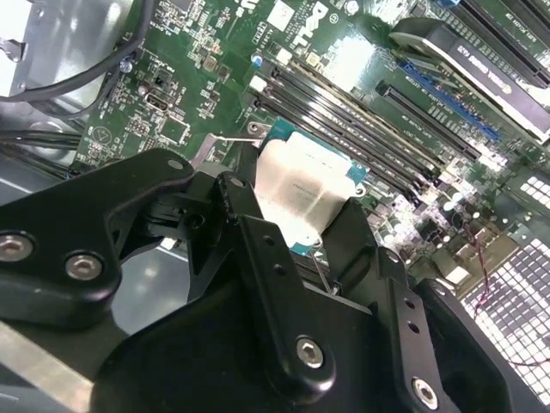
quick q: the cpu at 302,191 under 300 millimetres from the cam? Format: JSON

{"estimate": true}

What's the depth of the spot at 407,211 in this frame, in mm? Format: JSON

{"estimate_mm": 276}

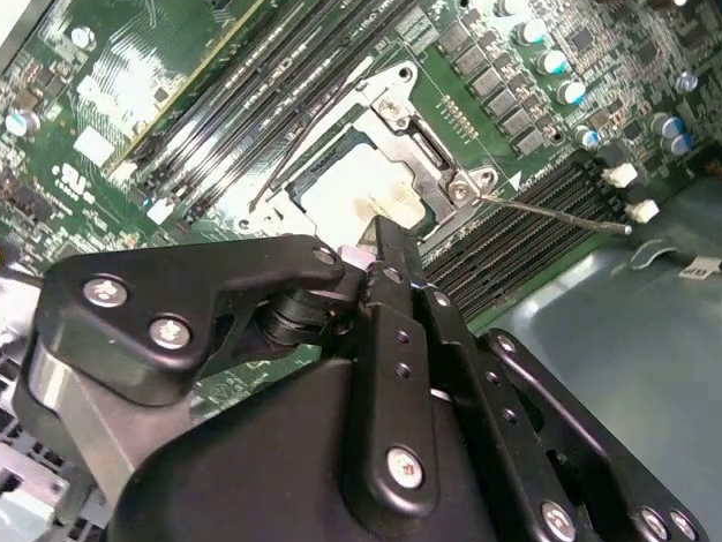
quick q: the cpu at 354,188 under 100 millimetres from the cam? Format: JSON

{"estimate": false}

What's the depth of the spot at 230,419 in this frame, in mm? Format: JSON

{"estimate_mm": 66}

